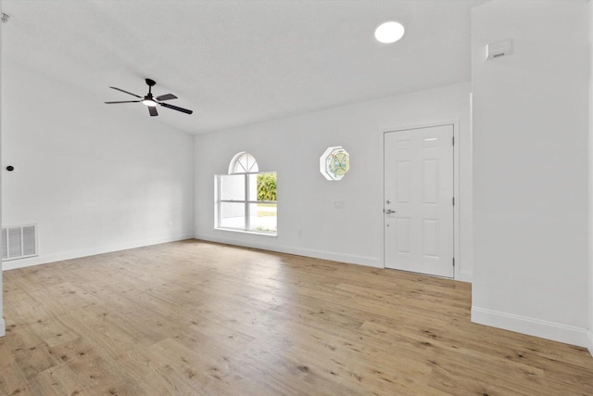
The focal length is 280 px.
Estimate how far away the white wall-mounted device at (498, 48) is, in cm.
242.6
